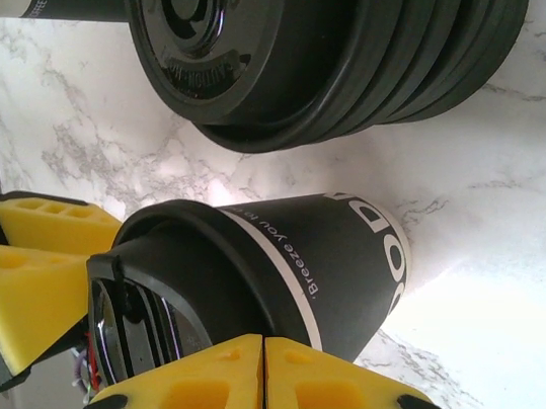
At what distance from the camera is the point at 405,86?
3.83 inches

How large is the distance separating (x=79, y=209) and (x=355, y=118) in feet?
0.47

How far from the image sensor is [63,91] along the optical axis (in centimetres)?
38.0

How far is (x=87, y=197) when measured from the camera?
0.39 m

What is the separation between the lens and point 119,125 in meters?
0.33

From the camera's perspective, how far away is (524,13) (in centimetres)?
14.0

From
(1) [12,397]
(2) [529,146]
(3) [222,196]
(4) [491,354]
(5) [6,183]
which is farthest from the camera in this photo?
(1) [12,397]

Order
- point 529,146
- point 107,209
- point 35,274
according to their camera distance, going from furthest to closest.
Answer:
point 107,209 → point 529,146 → point 35,274

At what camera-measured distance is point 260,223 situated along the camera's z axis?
0.397 ft

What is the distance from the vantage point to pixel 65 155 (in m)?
0.40

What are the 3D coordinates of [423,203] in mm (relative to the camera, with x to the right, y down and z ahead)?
(67, 0, 178)

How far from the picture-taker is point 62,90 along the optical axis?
38.2cm

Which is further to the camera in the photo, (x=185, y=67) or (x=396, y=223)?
(x=396, y=223)

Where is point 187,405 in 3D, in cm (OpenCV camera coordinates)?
(-1.5, 3.6, 7.1)

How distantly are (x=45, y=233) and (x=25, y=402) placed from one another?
71.9cm

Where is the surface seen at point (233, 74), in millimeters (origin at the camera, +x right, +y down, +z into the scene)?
(-9, -29, 87)

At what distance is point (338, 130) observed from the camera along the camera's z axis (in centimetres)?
10.2

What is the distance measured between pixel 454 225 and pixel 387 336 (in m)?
0.07

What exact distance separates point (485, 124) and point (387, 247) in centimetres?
6.1

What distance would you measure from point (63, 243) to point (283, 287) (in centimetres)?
11.9

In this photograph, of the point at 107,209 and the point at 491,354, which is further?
the point at 107,209

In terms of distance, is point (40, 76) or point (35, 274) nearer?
point (35, 274)

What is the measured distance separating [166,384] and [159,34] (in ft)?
0.28
